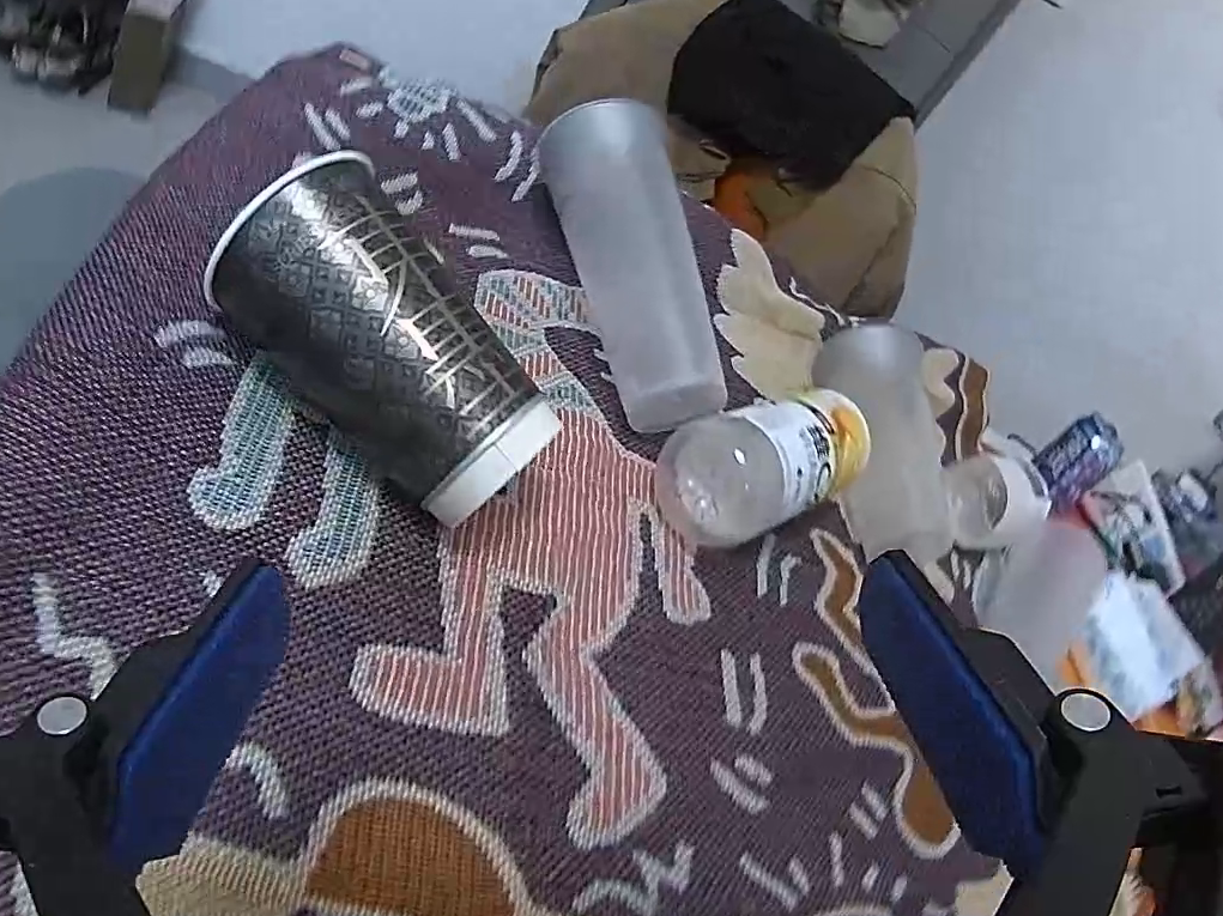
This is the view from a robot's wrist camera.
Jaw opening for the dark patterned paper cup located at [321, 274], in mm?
71
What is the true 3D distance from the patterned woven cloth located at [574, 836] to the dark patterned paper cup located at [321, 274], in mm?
219
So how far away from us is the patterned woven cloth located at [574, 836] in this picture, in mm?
219
